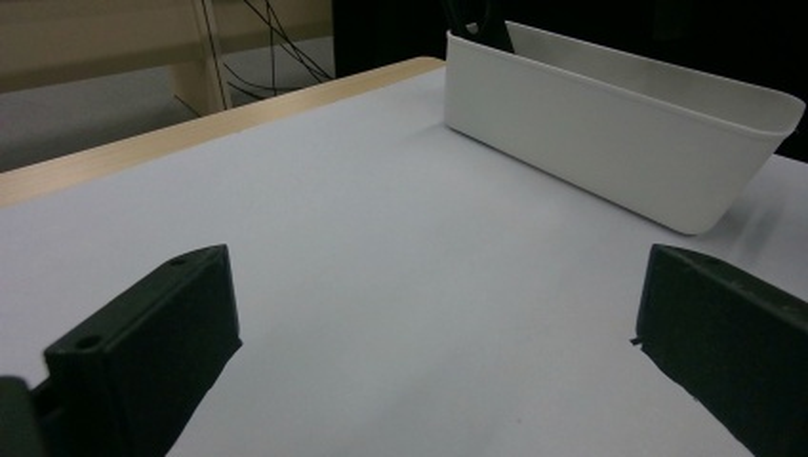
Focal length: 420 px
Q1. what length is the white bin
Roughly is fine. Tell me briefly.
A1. The true length of the white bin, not its pixel size, is 258 millimeters.

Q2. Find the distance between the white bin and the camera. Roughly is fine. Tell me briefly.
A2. The white bin lies at roughly 302 millimeters from the camera.

